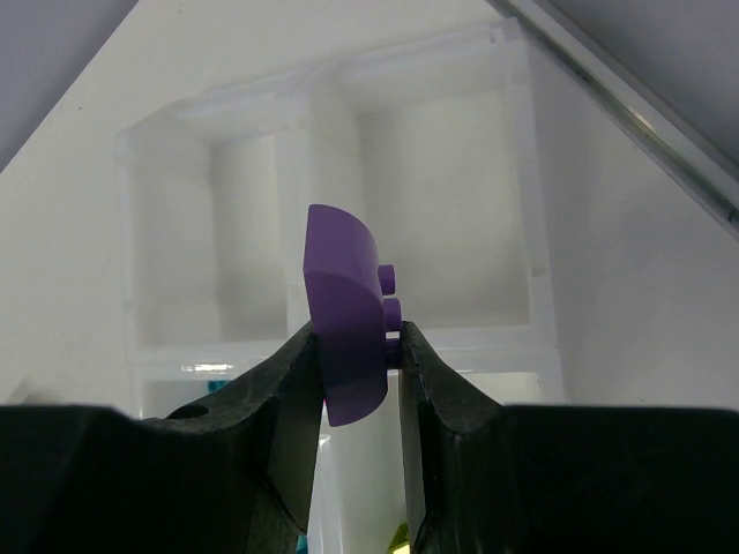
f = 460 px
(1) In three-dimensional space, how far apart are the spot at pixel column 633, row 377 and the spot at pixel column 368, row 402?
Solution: 189 mm
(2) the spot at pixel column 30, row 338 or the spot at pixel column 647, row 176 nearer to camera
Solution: The spot at pixel column 647, row 176
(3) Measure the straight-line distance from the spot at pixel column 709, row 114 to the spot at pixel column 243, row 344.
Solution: 282 mm
